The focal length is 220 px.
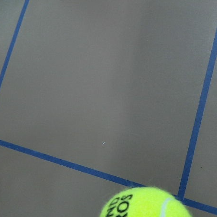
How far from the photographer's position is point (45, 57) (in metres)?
0.46

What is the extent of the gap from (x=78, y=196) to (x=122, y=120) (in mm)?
153

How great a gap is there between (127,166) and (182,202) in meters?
0.10

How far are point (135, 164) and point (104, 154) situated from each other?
5.6 cm

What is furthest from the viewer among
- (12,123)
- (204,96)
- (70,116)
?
(12,123)

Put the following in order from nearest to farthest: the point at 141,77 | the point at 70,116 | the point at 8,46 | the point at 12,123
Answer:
the point at 141,77
the point at 70,116
the point at 12,123
the point at 8,46

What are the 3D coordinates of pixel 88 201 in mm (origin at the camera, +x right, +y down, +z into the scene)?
(-34, 159, 380)

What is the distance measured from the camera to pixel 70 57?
1.436ft

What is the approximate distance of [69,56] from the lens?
1.438ft

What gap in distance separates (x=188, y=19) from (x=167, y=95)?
142mm

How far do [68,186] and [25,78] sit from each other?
0.23 m

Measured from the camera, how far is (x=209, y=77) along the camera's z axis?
0.36 meters

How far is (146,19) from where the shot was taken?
0.41m

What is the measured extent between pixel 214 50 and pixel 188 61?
0.05 m

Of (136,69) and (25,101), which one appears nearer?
(136,69)

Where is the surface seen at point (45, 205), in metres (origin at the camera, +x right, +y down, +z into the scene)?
(-0.111, 0.172, 0.402)

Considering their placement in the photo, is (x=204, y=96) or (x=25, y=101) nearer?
(x=204, y=96)

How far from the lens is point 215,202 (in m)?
0.32

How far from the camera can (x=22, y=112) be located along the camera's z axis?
0.45 meters

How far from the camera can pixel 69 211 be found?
38.7 centimetres

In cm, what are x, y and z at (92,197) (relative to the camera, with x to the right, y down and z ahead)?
(-2.6, 15.2, 37.9)

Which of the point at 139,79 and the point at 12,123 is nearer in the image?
the point at 139,79

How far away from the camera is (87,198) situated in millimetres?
382
